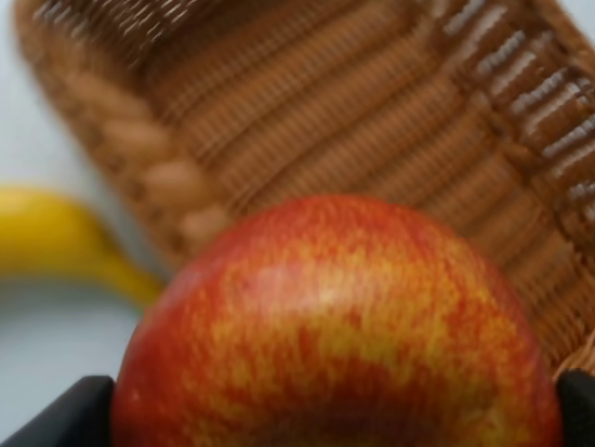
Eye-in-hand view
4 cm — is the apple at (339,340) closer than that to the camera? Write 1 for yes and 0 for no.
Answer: 0
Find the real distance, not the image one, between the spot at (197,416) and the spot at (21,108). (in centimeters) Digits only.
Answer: 23.4
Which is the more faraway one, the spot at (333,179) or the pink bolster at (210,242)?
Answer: No pink bolster in this image
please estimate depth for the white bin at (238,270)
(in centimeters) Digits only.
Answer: Not in the image
